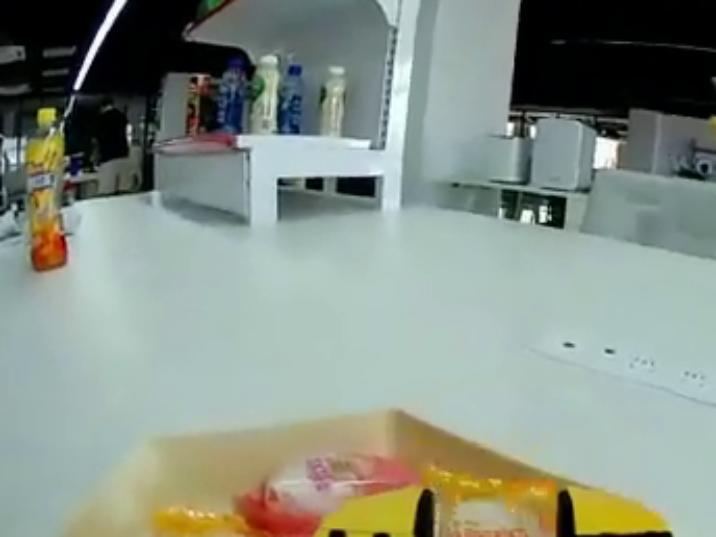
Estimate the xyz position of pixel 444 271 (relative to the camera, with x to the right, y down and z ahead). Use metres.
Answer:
(0.106, 0.004, 0.532)

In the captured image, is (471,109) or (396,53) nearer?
(396,53)

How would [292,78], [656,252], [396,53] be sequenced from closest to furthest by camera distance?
[656,252] < [396,53] < [292,78]

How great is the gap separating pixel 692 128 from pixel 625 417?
272.54 inches

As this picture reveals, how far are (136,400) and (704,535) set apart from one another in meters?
0.316

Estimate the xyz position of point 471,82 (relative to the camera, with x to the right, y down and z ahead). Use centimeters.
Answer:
(73.4, -132.9, 283.1)

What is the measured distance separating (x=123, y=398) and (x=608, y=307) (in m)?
0.449

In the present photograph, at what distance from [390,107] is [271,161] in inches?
12.97

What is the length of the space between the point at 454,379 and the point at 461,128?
111.36 inches

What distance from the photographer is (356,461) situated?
0.533ft

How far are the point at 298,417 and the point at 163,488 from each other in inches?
4.03

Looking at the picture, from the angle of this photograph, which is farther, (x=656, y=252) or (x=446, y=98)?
(x=446, y=98)

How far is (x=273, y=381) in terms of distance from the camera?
10.94 inches

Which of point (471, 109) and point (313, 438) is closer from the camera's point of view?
point (313, 438)

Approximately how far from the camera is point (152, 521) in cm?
13.5

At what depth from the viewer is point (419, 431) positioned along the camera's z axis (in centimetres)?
17.3

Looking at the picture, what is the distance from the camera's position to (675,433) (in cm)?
18.9

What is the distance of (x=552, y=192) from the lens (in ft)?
7.188

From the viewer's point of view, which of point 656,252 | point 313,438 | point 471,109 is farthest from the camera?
point 471,109

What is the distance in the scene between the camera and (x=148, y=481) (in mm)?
145

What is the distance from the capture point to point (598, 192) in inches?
34.27

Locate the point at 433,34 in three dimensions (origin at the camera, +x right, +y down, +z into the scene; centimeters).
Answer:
(39.2, -149.2, 248.4)

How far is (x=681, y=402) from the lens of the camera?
217 mm
